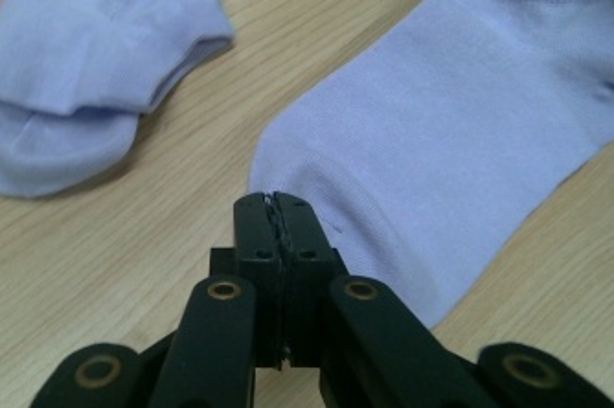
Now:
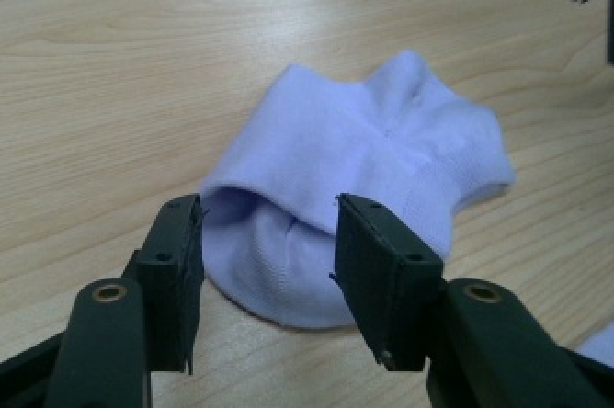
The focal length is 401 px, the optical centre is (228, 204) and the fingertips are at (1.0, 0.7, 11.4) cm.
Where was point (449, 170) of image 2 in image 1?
[167, 36]
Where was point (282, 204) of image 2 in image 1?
[0, 99]
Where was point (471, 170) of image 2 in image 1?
[185, 31]
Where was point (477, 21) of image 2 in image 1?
out of view
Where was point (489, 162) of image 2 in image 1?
[202, 20]
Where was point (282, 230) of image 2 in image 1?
[19, 122]
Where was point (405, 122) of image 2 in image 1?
[132, 2]
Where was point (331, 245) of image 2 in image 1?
[72, 124]
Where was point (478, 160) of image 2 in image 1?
[191, 21]
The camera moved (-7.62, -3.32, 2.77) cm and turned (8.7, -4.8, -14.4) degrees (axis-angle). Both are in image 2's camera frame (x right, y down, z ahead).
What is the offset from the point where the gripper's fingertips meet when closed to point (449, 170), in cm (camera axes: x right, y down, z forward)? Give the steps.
In image 1: (167, 36)
Lens distortion: small
Without the rotation = (167, 36) rotated by (-8.7, 4.8, 14.4) degrees = (237, 99)
Parallax in x = 237 - 449 = -212 px
Pixels from centre = 237 - 228 = 9 px
Depth = (focal length * move right - pixels from centre * move ahead) / parallax = (401 * (-7.62) - 9 * 2.77) / (-212) = (-3055.62 - 24.93) / (-212) = -3080.55 / (-212) = 14.5 cm
Right of the camera = (x - centre x) * depth / focal length = (449 - 228) * 14.5 / 401 = 8.0 cm
Down from the camera = (y - centre y) * depth / focal length = (170 - 204) * 14.5 / 401 = -1.2 cm
Offset = (right, down, depth) - fingertips = (8.0, -1.2, 14.5) - (1.0, 0.7, 11.4) = (7.0, -1.9, 3.1) cm
Between the fingers? no
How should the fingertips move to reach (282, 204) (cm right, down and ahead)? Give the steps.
In image 1: (0, 99)
Lens distortion: small
Without the rotation = (0, 99) rotated by (-8.7, 4.8, 14.4) degrees = (72, 119)
Parallax in x = 72 - 282 = -210 px
Pixels from centre = 72 - 228 = -156 px
Depth = (focal length * move right - pixels from centre * move ahead) / parallax = (401 * (-7.62) - (-156) * 2.77) / (-210) = (-3055.62 - (-432.12)) / (-210) = -2623.5 / (-210) = 12.5 cm
Right of the camera = (x - centre x) * depth / focal length = (282 - 228) * 12.5 / 401 = 1.7 cm
Down from the camera = (y - centre y) * depth / focal length = (204 - 204) * 12.5 / 401 = 0.0 cm
Offset = (right, down, depth) - fingertips = (1.7, 0.0, 12.5) - (1.0, 0.7, 11.4) = (0.7, -0.7, 1.1) cm
Between the fingers? maybe
